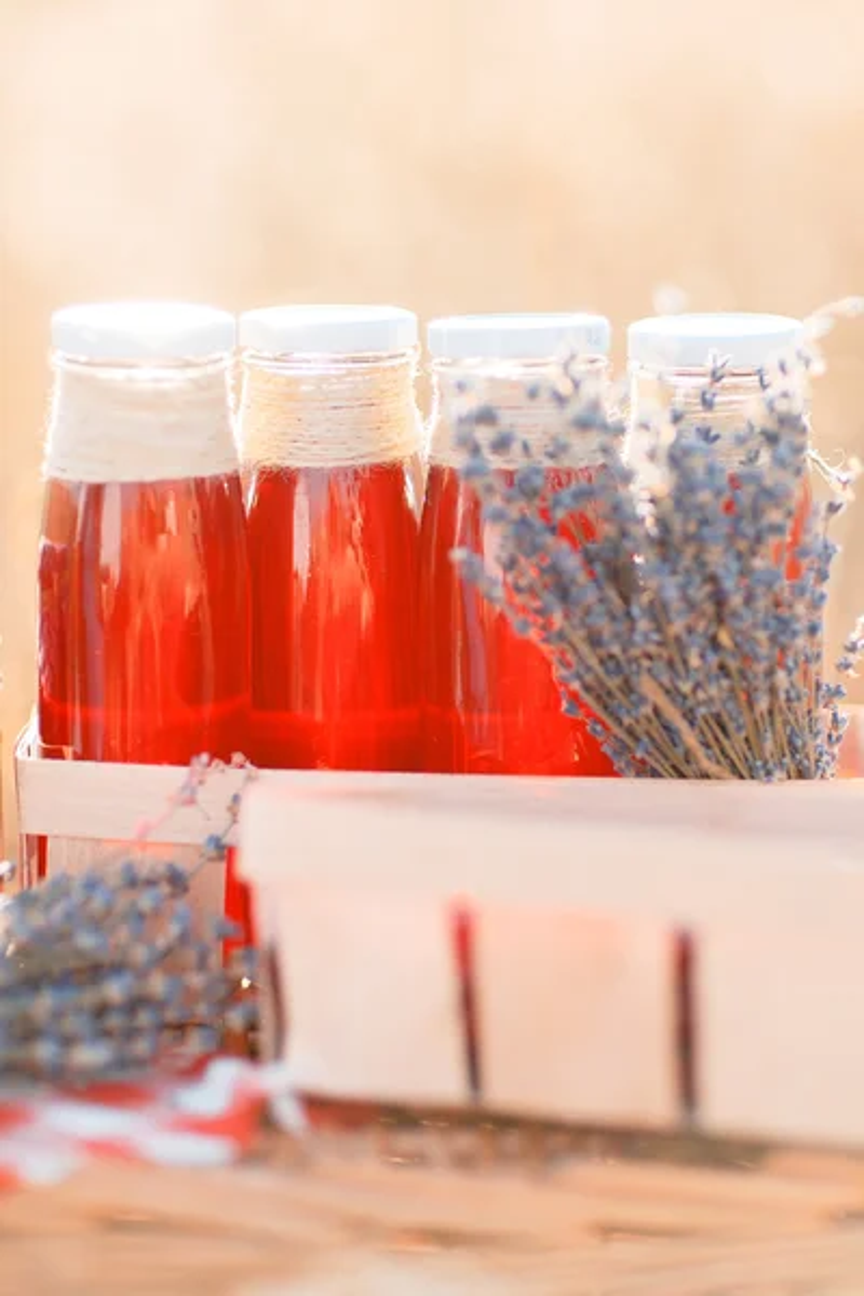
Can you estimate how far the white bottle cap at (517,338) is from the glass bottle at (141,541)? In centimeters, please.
I'd say 10.8 centimeters.
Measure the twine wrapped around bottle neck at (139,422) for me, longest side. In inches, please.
I make the twine wrapped around bottle neck at (139,422) about 1.8 inches.
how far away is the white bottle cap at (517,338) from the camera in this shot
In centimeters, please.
It's 62.1 centimeters away.
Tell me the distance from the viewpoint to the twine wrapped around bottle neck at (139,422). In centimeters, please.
It's roughly 62.2 centimeters from the lens.
